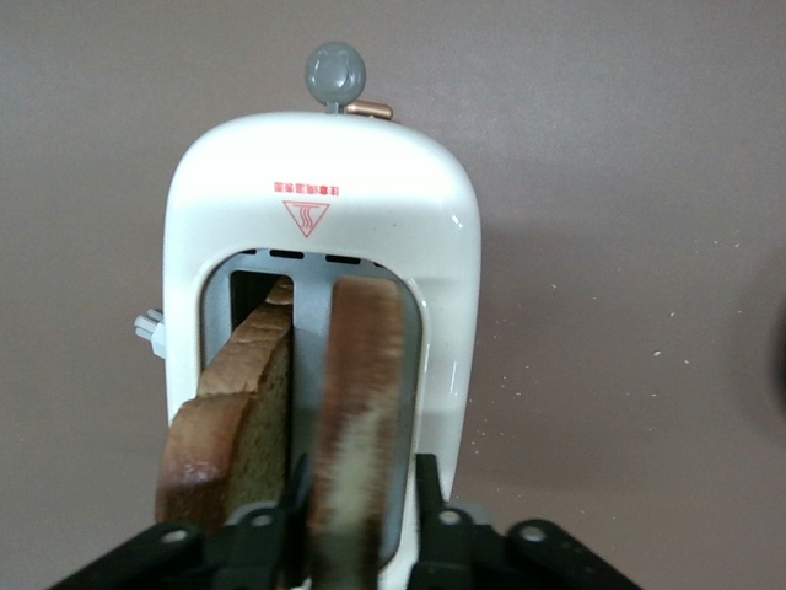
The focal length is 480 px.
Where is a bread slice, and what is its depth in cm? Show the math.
Pixel: (356, 406)
Edge pixels: (315, 430), (393, 439)
Size in the image = sqrt((393 - 315)^2 + (439 - 430)^2) = 79 px
Actual size ≈ 1.9 cm
Depth = focal length * actual size / size in the image = 480 * 1.9 / 79 = 11.5 cm
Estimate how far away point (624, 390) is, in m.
0.353
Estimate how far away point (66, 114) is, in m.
0.332
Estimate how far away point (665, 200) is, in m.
0.316
